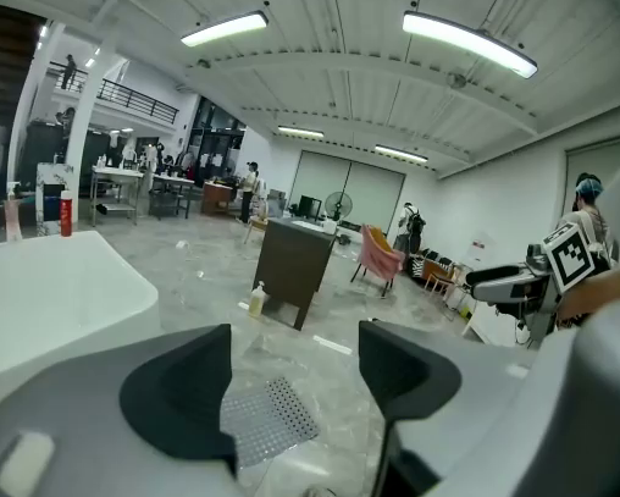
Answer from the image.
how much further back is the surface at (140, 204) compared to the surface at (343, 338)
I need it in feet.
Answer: 4.1 ft
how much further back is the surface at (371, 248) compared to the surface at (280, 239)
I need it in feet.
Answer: 4.1 ft
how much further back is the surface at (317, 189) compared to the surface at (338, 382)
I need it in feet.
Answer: 13.4 ft
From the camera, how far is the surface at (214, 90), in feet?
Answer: 9.1 ft
